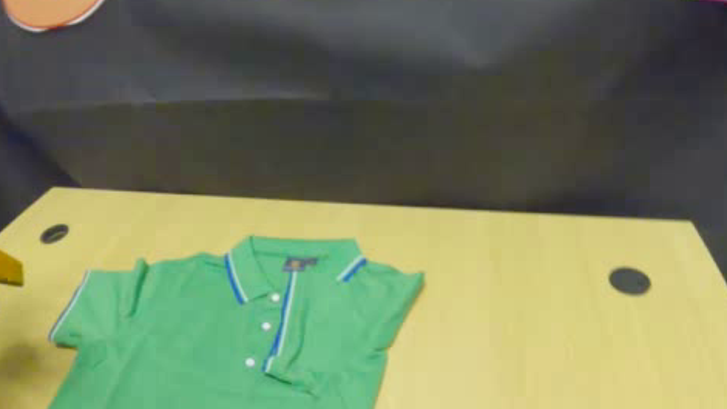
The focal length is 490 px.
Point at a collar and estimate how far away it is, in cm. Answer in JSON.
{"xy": [258, 255], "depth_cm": 62.3}
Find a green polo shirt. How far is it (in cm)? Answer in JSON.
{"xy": [230, 340], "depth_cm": 49.2}
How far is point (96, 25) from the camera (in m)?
0.602
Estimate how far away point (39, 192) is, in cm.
82.3
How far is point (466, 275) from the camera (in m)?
0.578
